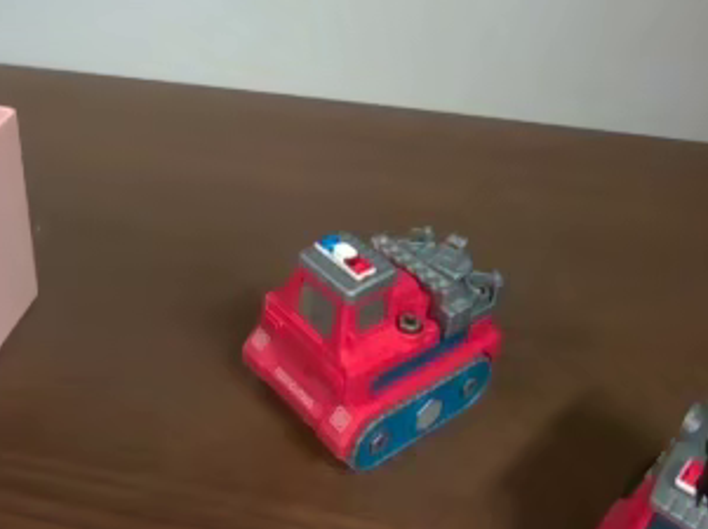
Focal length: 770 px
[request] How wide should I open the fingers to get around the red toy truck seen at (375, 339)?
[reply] 102 mm.
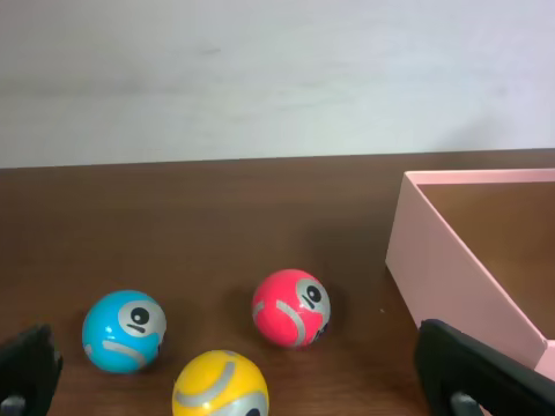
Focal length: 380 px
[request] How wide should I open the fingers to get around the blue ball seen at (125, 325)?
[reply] 55 mm.
